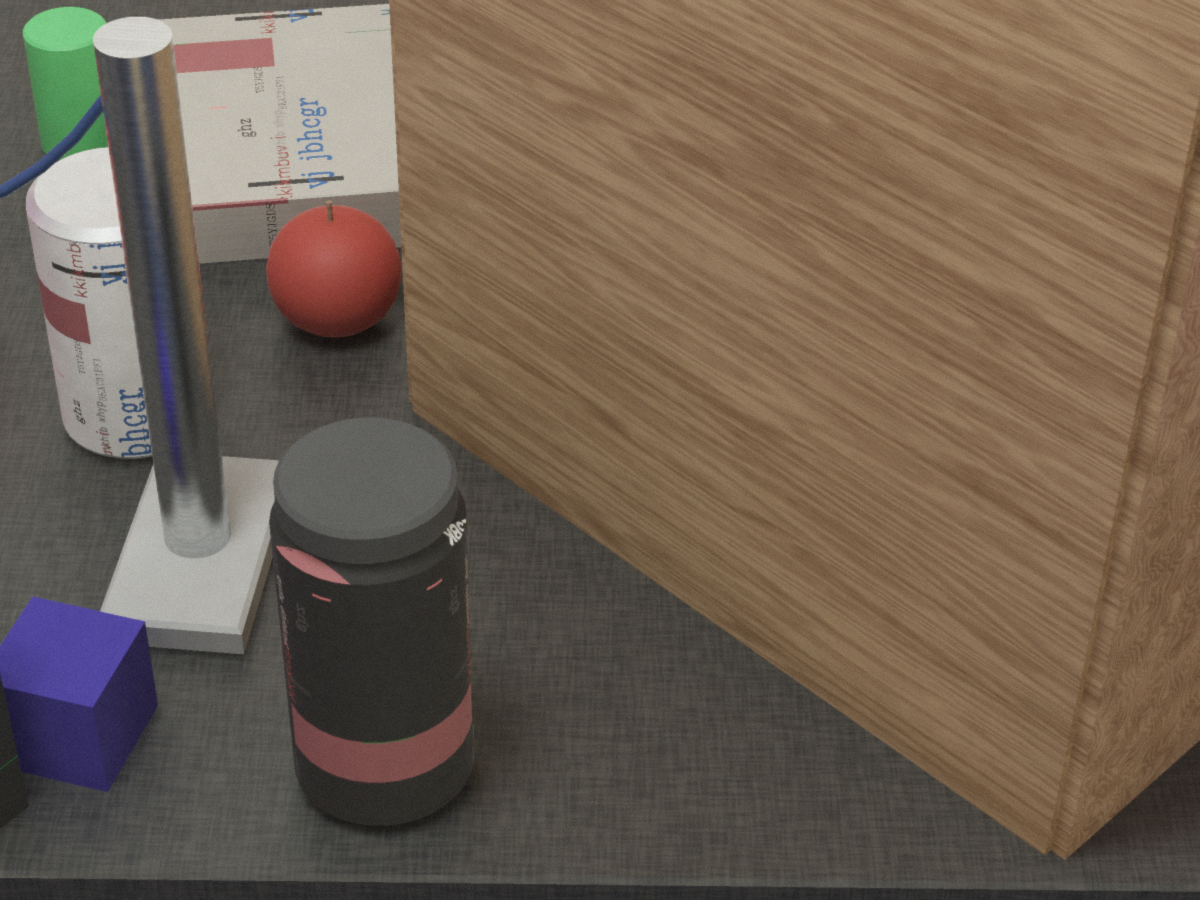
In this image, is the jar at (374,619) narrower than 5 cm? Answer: no
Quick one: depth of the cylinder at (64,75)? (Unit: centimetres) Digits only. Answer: 118.5
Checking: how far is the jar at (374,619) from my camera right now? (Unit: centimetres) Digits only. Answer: 82.0
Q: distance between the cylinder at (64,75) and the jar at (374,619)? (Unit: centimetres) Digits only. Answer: 47.4
